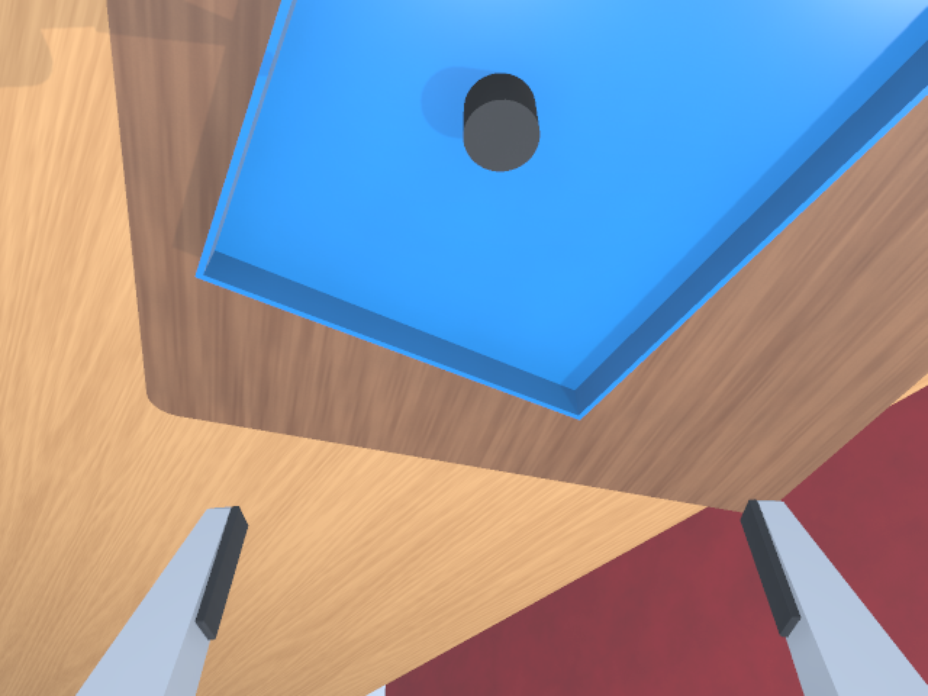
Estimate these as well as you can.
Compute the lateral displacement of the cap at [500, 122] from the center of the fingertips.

right by 6mm

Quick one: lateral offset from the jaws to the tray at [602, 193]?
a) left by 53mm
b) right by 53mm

b

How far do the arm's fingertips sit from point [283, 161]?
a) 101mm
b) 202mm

b

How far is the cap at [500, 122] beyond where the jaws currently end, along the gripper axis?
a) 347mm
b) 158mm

b

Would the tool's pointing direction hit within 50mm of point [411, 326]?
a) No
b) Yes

a

